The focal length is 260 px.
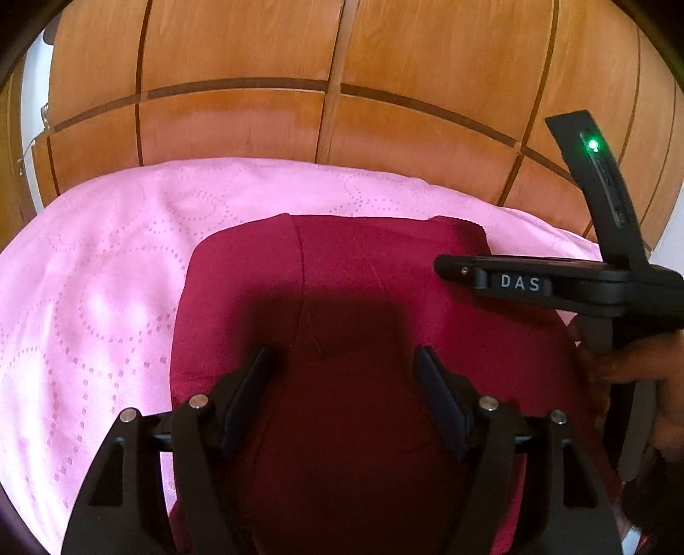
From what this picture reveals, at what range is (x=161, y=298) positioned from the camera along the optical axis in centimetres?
14.7

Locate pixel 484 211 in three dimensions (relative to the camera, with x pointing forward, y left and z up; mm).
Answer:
(366, -228, 116)

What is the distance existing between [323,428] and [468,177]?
0.527m

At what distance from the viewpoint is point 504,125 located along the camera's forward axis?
14.72 inches

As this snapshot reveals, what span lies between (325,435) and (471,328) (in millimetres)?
99

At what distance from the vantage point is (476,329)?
13.6cm

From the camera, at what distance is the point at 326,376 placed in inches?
4.41

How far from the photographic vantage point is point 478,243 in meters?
0.192

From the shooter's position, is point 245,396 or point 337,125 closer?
point 245,396

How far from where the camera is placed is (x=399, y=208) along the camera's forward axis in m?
0.309

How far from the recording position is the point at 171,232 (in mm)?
197

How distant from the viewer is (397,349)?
0.413ft

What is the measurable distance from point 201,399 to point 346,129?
448mm

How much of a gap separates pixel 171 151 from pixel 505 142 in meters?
0.656

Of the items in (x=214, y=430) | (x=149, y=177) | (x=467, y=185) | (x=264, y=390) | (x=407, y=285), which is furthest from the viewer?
(x=467, y=185)

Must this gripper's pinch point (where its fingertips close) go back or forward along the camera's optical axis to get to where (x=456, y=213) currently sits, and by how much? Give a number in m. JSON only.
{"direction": "forward", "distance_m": 0.209}

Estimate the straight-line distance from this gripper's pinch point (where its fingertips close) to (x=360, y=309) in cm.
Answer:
2.4

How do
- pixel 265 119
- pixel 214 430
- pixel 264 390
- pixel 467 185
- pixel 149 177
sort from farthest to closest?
pixel 467 185
pixel 265 119
pixel 149 177
pixel 264 390
pixel 214 430

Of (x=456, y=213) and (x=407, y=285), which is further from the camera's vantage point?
(x=456, y=213)

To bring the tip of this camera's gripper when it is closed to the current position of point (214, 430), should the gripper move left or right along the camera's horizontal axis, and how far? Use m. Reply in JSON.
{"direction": "left", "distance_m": 0.037}

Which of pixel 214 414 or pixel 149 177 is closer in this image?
pixel 214 414

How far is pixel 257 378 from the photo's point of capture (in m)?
0.094

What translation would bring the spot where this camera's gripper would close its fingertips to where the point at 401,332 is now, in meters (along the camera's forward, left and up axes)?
(0.001, -0.031, 0.009)

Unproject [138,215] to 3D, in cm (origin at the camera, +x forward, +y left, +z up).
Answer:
(20.7, 21.2, 7.1)

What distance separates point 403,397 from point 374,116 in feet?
1.424

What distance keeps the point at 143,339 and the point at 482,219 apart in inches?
16.40

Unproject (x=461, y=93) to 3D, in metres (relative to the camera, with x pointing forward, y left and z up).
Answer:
(0.340, -0.213, 0.340)
